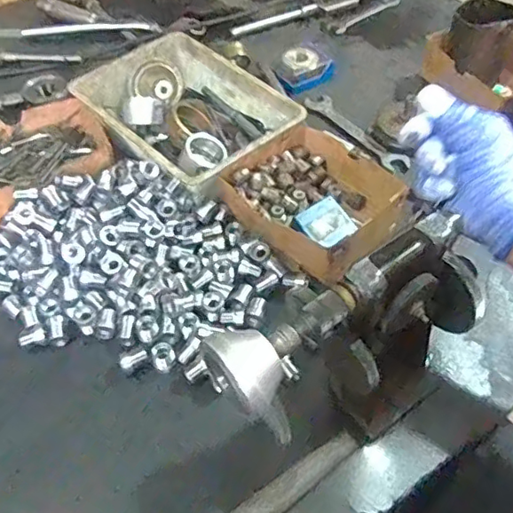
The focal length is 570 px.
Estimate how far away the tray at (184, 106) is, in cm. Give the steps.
Opposite edges: (68, 85), (305, 117)
Real size ≈ 28.7 cm
Apparent size = sqrt((305 - 68)^2 + (117 - 85)^2) = 239 px
Distance = focal length * real size / apparent size = 570 * 28.7 / 239 = 68.4 cm
